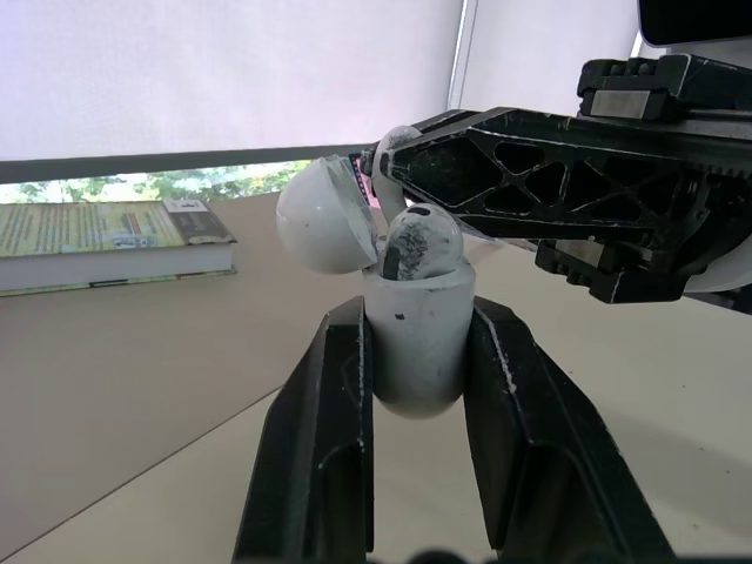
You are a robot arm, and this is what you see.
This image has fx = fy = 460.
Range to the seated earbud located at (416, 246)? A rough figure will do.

About 8 cm from the camera.

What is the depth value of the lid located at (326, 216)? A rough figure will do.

About 8 cm.

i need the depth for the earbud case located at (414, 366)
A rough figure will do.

Estimated at 8 cm.

